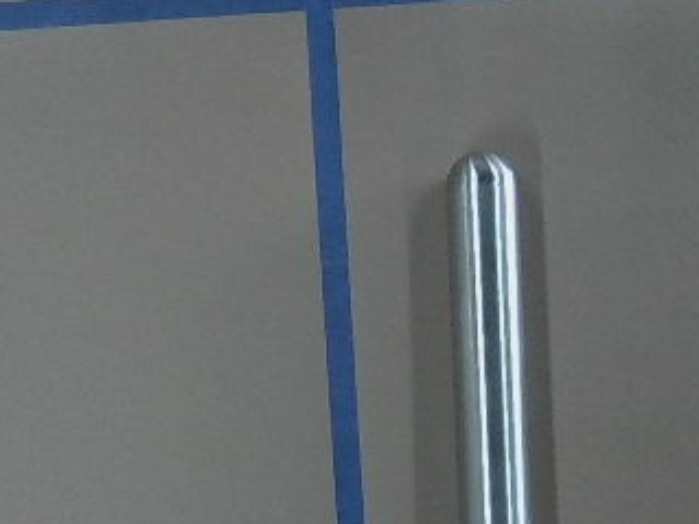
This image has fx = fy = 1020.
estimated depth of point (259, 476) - 14.1 inches
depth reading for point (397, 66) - 14.4 inches
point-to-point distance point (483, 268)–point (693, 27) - 4.4 inches
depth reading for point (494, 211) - 13.9 inches
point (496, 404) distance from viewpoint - 13.9 inches
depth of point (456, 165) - 13.9 inches
